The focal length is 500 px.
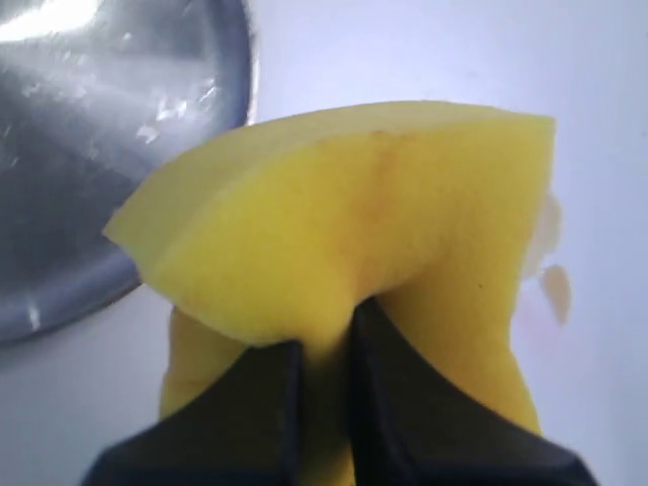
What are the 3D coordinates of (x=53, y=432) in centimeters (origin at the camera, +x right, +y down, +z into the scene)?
(-11.3, 8.9, 21.1)

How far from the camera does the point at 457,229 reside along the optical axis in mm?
127

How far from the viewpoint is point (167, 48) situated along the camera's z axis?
25.3 cm

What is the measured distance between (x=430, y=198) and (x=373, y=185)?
16mm

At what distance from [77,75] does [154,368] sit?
0.141 metres

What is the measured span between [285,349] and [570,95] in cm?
37.2

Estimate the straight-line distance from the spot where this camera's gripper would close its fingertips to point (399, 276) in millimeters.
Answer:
25

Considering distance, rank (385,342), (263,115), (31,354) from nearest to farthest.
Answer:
(385,342) → (31,354) → (263,115)

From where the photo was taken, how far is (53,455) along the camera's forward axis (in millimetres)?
210

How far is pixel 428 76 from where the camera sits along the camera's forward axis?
1.090 ft

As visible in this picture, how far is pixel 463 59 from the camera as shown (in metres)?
0.347

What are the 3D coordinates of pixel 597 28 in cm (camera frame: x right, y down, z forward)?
(22.5, -15.7, 41.1)

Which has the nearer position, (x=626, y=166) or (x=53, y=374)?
(x=53, y=374)

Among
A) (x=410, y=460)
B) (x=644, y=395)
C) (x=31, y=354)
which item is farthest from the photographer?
(x=644, y=395)

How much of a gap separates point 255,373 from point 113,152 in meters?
0.187

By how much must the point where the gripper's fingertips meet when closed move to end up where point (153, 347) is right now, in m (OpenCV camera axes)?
(-0.079, 0.027, 0.111)

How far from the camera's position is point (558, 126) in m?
0.372

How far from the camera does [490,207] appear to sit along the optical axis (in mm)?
129

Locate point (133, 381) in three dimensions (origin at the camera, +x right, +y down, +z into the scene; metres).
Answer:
(-0.085, 0.072, 0.226)

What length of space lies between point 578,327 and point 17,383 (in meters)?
0.333

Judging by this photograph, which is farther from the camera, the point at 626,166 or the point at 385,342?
the point at 626,166

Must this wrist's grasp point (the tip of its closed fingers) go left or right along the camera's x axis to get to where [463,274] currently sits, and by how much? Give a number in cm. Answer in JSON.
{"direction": "right", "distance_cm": 3.5}

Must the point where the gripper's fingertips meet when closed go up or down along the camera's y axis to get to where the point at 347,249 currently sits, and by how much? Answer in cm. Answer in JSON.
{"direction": "up", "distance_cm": 2.5}

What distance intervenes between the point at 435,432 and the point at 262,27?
0.262 metres

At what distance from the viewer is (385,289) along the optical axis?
124mm

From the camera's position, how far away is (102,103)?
23.8cm

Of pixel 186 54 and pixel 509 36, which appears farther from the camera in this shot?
pixel 509 36
